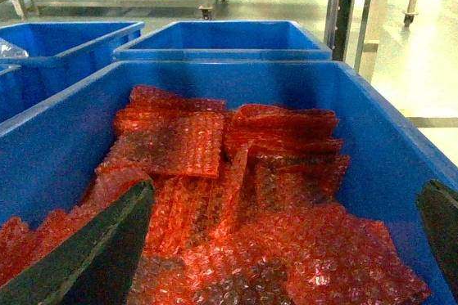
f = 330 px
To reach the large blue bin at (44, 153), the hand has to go left.
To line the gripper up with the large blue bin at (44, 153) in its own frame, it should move 20.8 cm to the left and 11.5 cm down.
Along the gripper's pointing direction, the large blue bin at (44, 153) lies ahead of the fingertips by 16.7 cm.
